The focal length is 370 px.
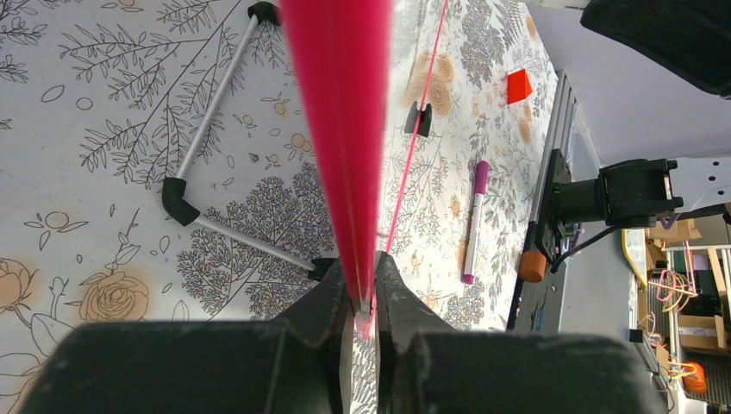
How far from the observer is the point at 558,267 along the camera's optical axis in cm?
52.7

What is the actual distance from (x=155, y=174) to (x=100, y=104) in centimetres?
4.0

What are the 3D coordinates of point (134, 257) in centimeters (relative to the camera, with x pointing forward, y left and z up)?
(17.7, 11.2, -2.2)

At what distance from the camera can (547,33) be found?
2.194 feet

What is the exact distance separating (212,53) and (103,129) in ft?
0.254

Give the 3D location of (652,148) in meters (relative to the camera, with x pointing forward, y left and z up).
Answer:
(0.777, -0.603, 0.131)

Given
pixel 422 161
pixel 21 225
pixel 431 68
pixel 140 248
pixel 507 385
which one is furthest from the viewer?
pixel 431 68

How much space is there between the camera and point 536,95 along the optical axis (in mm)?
597

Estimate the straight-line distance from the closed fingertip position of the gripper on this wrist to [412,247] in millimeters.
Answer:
181

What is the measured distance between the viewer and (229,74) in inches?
8.76

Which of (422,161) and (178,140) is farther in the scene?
(422,161)

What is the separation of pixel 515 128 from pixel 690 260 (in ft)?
12.573

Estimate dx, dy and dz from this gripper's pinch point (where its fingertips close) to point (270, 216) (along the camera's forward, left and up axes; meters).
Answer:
(0.082, 0.059, 0.015)

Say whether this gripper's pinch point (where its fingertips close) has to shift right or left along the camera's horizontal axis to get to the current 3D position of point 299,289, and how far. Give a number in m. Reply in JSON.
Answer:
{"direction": "left", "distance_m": 0.042}

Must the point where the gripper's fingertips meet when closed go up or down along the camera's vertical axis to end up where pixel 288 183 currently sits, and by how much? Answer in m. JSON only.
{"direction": "up", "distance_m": 0.037}

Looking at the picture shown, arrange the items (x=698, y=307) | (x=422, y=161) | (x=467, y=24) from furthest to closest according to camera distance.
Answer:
1. (x=698, y=307)
2. (x=467, y=24)
3. (x=422, y=161)

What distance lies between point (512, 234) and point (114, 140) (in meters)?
0.427

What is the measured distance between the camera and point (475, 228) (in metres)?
0.397

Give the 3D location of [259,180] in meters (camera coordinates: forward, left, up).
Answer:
(0.230, 0.067, 0.019)

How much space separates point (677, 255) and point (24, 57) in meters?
4.388

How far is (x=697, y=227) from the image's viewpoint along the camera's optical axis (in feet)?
9.673

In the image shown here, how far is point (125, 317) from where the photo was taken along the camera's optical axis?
0.173 m

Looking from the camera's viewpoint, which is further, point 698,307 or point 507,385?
point 698,307

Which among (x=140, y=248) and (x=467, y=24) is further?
(x=467, y=24)

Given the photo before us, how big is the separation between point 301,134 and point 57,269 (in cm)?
15.4

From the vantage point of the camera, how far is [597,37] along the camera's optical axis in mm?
657

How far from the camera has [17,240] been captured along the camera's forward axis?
0.491 feet
